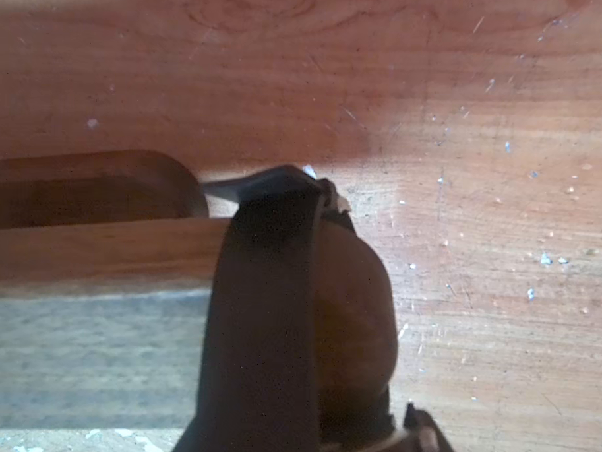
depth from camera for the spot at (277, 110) Its depth is about 0.160 meters.
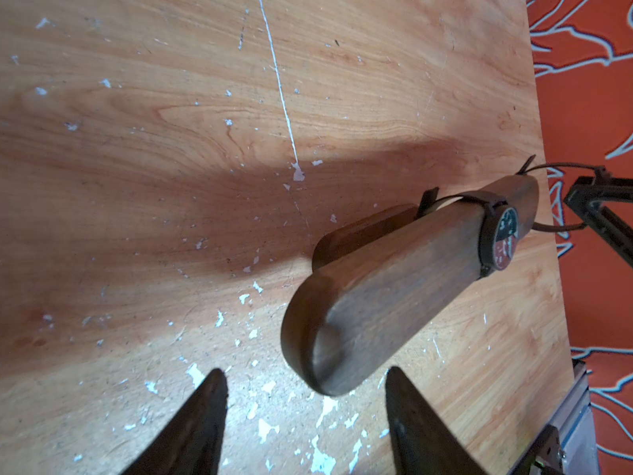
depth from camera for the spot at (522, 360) Its depth is about 0.409 meters.
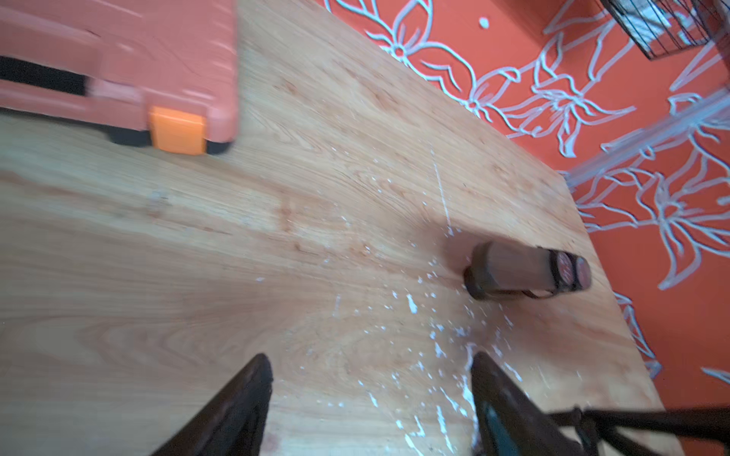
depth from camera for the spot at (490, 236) Its depth is about 0.420 meters.
